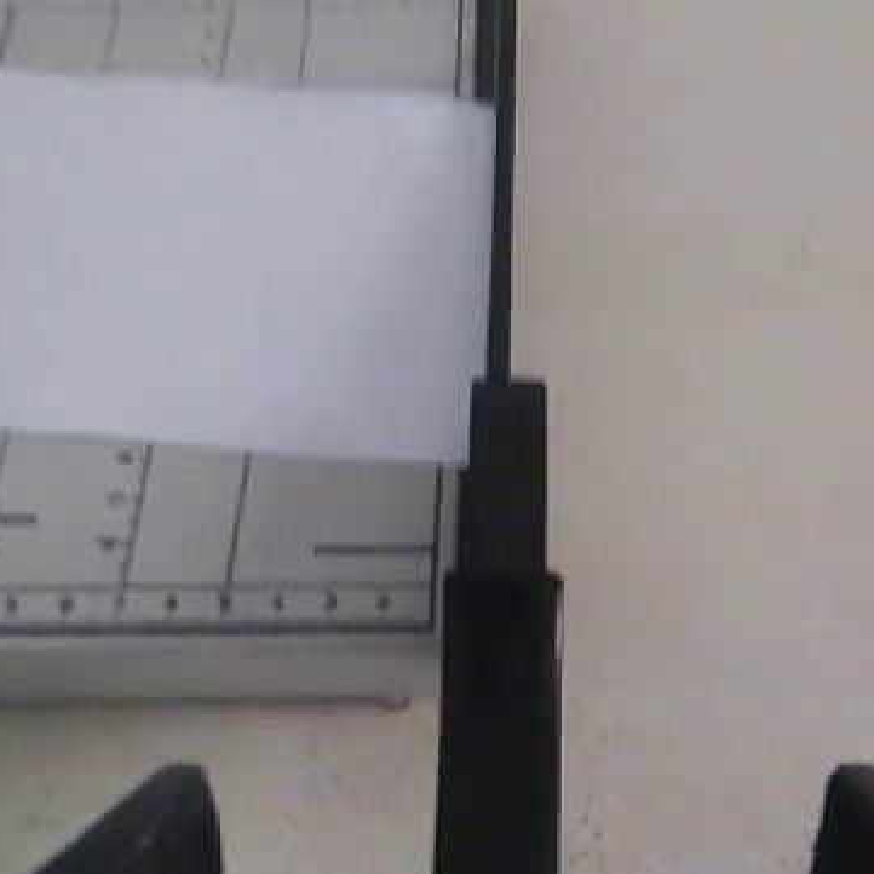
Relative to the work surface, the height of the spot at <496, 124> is 0.038m.
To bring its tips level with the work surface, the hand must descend 0.121m.
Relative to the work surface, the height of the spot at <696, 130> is 0.000m.
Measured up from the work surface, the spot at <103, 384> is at 0.037m.
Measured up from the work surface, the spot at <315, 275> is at 0.037m.
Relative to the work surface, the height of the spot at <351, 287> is 0.036m.
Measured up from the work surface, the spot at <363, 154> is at 0.037m.
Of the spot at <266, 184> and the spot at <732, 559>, the spot at <266, 184> is higher.
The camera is 0.241m above the work surface.
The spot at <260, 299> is 0.037m above the work surface.
